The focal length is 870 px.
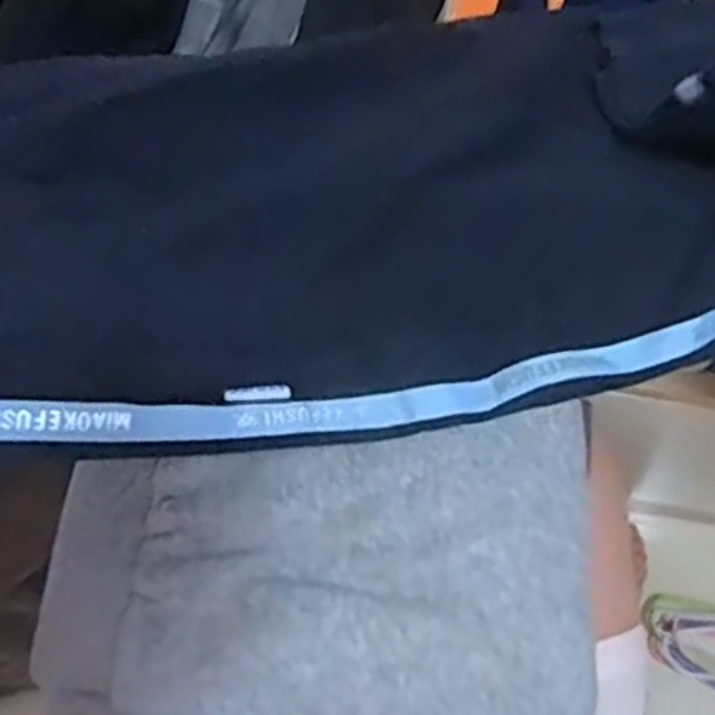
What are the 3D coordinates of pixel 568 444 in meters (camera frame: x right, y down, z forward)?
(0.102, 0.040, 0.413)

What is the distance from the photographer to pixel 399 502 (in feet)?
1.30

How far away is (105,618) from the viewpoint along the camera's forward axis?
401mm

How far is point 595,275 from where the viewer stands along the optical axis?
1.159ft

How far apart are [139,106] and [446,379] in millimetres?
155

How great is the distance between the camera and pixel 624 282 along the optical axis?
0.35 meters

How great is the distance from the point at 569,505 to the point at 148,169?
0.24 meters

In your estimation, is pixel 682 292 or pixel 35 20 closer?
pixel 682 292

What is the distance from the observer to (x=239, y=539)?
0.41 metres

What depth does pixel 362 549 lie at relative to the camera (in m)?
0.40

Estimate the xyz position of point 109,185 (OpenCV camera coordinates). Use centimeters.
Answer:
(-8.8, -6.3, 31.4)

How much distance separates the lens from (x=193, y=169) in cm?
32.2

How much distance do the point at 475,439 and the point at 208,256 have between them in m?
0.16

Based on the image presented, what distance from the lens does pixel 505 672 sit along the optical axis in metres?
0.39

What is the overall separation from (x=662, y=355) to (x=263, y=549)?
7.74 inches

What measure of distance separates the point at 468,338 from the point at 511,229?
51 mm

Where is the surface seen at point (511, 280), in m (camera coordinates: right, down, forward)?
(0.064, -0.032, 0.352)

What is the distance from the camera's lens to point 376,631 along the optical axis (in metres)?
0.39

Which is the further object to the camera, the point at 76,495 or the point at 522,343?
the point at 76,495

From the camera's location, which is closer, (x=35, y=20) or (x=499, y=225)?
(x=499, y=225)

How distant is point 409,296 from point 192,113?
0.11m
